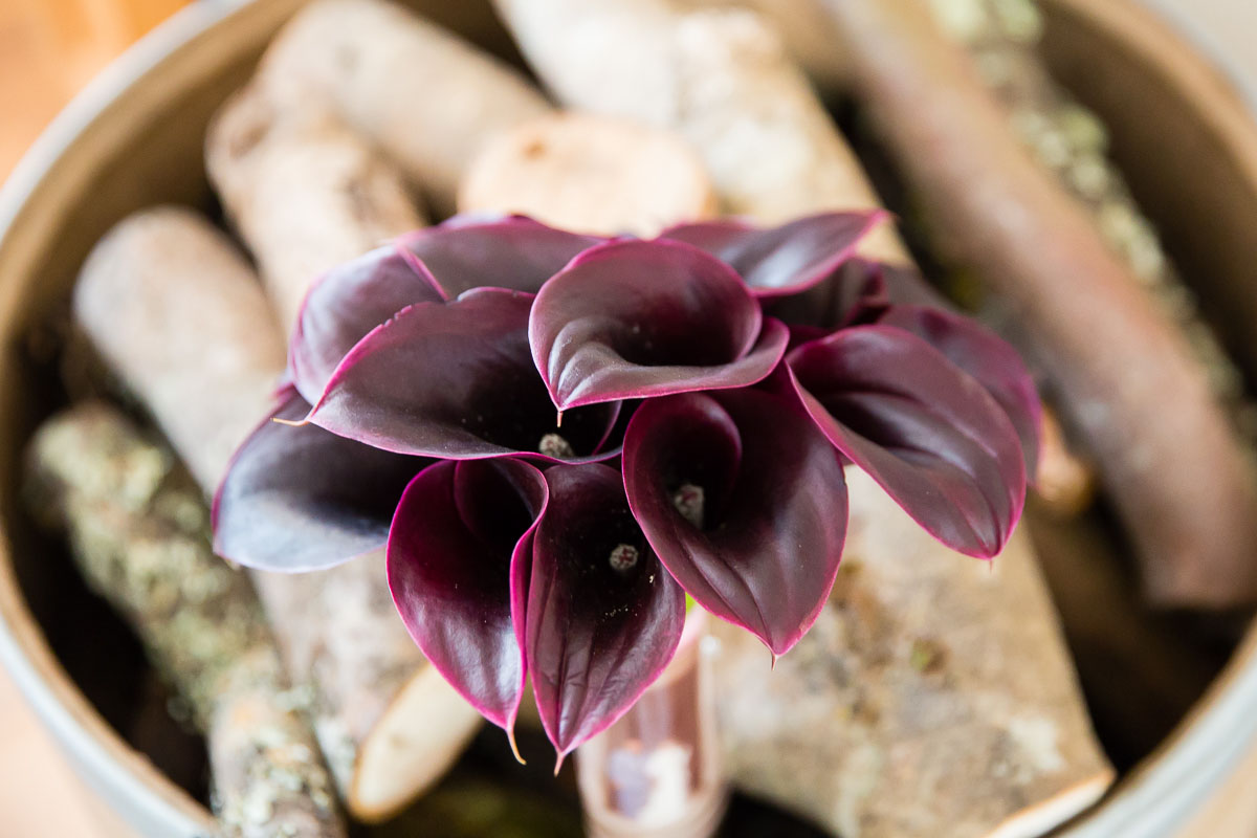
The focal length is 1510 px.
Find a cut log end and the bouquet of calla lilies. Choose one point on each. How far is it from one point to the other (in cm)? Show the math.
Cut log end: pixel (590, 176), depth ~ 55.4 cm
Bouquet of calla lilies: pixel (622, 439), depth ~ 35.3 cm
Offset across the image ~ 9.4 cm
Depth offset = 55.4 - 35.3 = 20.1 cm
Distance = sqrt(offset across the image**2 + depth offset**2) = sqrt(9.4**2 + 20.1**2) = 22.2 cm
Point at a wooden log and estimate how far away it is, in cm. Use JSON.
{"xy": [220, 398], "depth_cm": 55.2}
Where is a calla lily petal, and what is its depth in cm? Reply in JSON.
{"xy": [455, 386], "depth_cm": 35.1}
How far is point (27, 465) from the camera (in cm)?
56.6
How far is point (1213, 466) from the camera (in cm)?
55.1
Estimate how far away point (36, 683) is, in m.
0.454
